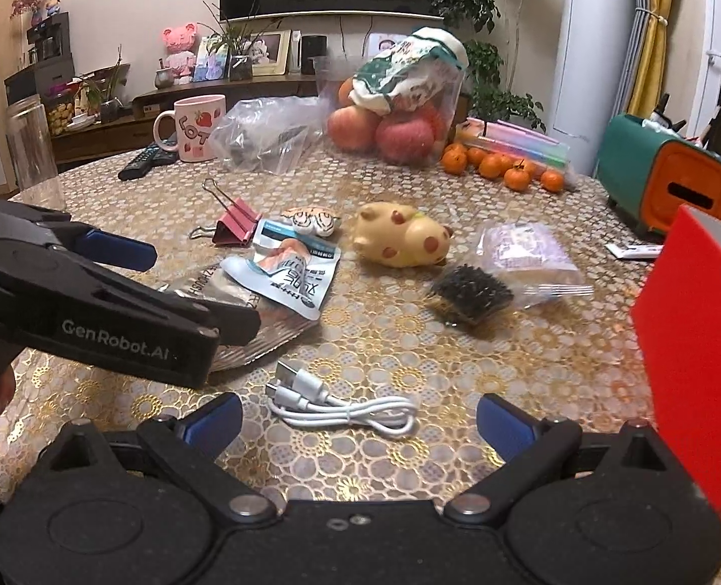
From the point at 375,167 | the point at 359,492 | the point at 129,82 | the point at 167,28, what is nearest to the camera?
the point at 359,492

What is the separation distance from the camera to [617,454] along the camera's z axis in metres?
0.066

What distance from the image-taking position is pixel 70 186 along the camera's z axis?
47.4 cm

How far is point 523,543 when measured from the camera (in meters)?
0.043

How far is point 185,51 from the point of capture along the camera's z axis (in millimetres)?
1611

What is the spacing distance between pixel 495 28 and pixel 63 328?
74.33 inches

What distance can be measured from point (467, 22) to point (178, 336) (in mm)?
1849

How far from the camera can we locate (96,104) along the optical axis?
5.373 ft

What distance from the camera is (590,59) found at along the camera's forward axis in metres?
1.103

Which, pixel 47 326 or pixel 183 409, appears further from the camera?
pixel 183 409

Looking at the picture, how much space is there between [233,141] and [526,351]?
16.70 inches

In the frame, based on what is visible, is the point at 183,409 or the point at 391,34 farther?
the point at 391,34

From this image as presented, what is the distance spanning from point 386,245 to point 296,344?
0.320 ft

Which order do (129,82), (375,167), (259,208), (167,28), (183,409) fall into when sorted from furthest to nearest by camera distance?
(129,82), (167,28), (375,167), (259,208), (183,409)

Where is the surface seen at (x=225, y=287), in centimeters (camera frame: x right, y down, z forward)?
(-7.9, -0.3, 21.1)

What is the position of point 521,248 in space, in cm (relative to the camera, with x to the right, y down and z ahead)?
(11.5, -3.2, 25.1)

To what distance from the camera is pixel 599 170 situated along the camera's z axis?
1.493 ft

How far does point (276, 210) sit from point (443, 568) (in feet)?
1.201

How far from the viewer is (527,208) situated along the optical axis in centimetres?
41.5

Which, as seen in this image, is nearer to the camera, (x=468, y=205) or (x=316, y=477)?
(x=316, y=477)

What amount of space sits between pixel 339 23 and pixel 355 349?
1913 millimetres

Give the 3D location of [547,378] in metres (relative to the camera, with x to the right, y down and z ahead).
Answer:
(0.116, 0.052, 0.208)

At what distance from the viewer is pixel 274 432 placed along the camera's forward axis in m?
0.175
